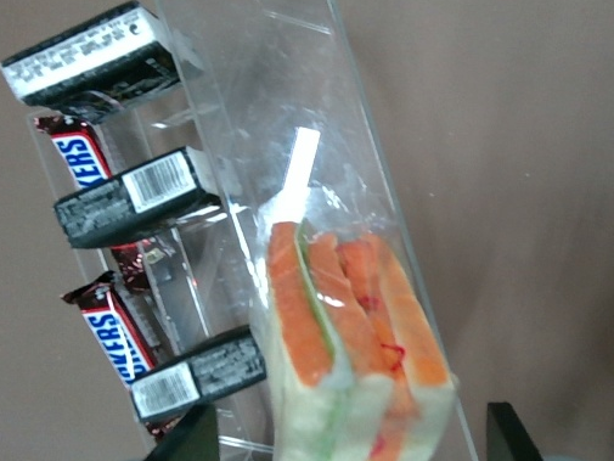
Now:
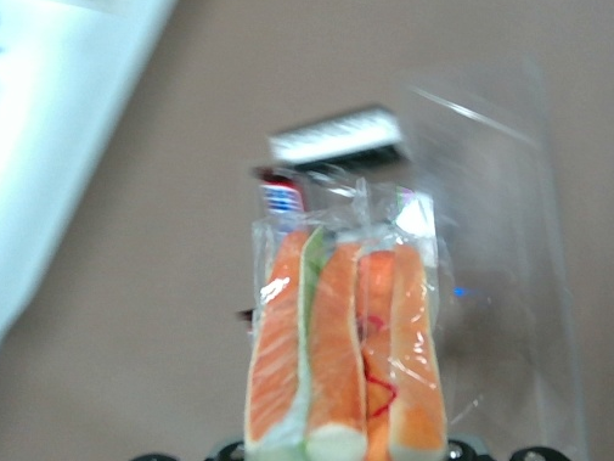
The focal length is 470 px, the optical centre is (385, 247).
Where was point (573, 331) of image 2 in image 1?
[444, 235]
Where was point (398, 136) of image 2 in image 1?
[167, 39]
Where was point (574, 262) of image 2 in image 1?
[433, 161]
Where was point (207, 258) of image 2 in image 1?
[20, 240]
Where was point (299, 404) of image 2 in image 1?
moved
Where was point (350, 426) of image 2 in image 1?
moved
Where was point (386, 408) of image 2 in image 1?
moved
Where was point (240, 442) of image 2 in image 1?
on the gripper
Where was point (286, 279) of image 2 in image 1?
moved
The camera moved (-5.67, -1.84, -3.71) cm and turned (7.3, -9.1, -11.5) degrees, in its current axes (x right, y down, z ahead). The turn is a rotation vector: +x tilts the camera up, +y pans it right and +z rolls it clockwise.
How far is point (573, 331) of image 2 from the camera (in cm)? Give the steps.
Match in image 1: (444, 235)
Lens distortion: small
With the camera's turn undone = (444, 235) rotated by (-7.3, 9.1, 11.5) degrees = (517, 316)
Disparity in x = 517 - 573 = -56 px
Pixels from centre = 517 - 385 = 132 px
Depth = (focal length · move right - pixels from centre · move ahead) / disparity = (470 · (-5.67) - 132 · (-3.71)) / (-56) = (-2664.9 - (-489.72)) / (-56) = -2175.18 / (-56) = 38.8 cm
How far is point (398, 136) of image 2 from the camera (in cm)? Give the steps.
Match in image 1: (167, 39)
Lens distortion: small
With the camera's turn undone = (167, 39) rotated by (-7.3, 9.1, 11.5) degrees = (295, 87)
Disparity in x = 295 - 398 = -103 px
Pixels from centre = 295 - 385 = -90 px
Depth = (focal length · move right - pixels from centre · move ahead) / disparity = (470 · (-5.67) - (-90) · (-3.71)) / (-103) = (-2664.9 - 333.9) / (-103) = -2998.8 / (-103) = 29.1 cm
